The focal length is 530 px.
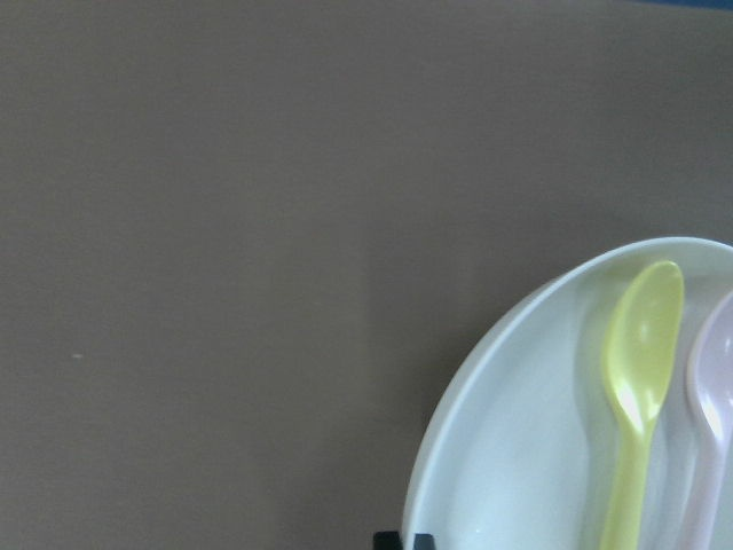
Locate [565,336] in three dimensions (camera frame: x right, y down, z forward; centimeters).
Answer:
(6.6, 2.0, 17.8)

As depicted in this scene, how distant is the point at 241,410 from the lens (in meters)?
0.188

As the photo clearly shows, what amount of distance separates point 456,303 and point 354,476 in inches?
2.95

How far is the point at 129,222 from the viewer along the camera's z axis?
0.176m

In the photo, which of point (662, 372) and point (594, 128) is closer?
point (662, 372)

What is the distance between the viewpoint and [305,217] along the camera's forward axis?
7.40 inches

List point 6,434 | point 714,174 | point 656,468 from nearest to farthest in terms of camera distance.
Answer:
point 6,434 → point 656,468 → point 714,174

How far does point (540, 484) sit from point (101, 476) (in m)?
0.149

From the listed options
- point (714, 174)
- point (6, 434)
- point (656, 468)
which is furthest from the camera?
point (714, 174)

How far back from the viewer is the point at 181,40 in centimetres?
17.5

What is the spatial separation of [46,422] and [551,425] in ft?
0.555

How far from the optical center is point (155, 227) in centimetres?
17.8

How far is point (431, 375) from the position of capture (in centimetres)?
20.1

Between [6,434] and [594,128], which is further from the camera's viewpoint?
[594,128]

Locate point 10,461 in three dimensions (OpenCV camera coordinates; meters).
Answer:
(-0.117, 0.061, 0.175)

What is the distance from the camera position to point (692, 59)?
215 millimetres

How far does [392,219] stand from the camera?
194mm

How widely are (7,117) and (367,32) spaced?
12.1 centimetres

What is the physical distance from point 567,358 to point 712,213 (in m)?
0.104

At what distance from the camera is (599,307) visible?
18.1 cm

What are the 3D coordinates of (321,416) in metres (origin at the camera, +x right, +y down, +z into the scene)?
(-0.017, 0.051, 0.194)

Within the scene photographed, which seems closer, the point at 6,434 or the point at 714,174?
the point at 6,434
